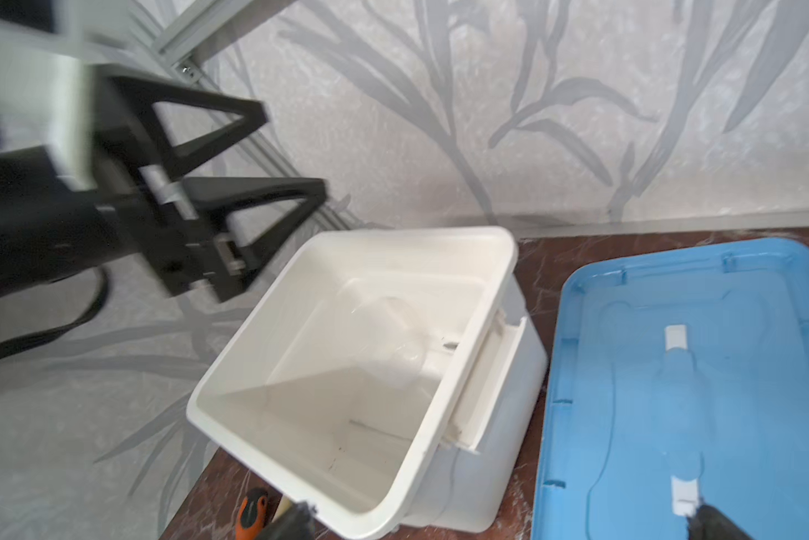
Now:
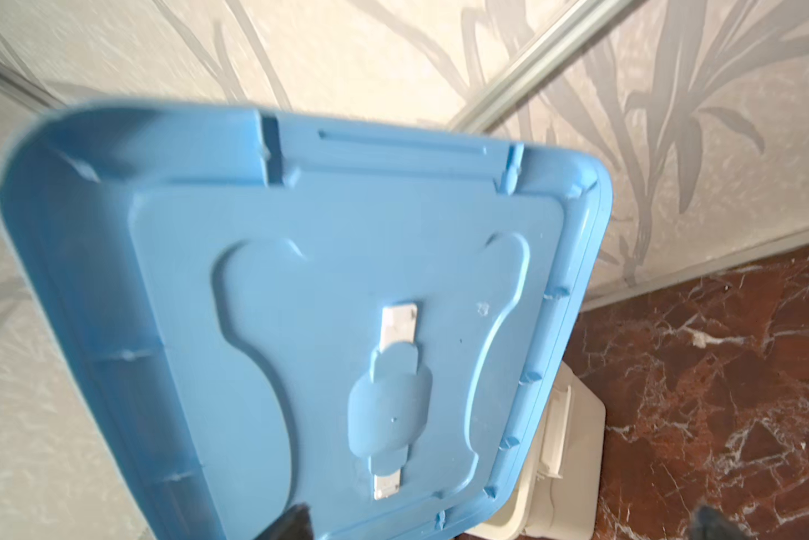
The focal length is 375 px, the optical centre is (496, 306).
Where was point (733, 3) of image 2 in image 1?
out of view
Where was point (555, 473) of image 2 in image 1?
[469, 445]
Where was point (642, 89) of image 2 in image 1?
out of view
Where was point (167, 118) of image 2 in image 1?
moved
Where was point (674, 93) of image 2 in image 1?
out of view
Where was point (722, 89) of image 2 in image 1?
out of view
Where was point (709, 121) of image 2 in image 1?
out of view
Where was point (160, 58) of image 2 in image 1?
out of view
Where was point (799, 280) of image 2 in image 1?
out of view
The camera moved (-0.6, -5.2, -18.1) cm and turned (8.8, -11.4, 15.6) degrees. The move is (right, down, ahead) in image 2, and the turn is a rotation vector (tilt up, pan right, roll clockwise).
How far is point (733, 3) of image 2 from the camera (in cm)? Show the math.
Same point in image 1: out of view, so can't triangulate
Depth ≈ 35.2 cm
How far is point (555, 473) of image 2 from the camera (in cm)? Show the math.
Same point in image 1: (469, 445)
Lens distortion: small, but non-square pixels can throw off triangulation
Depth ≈ 41.1 cm
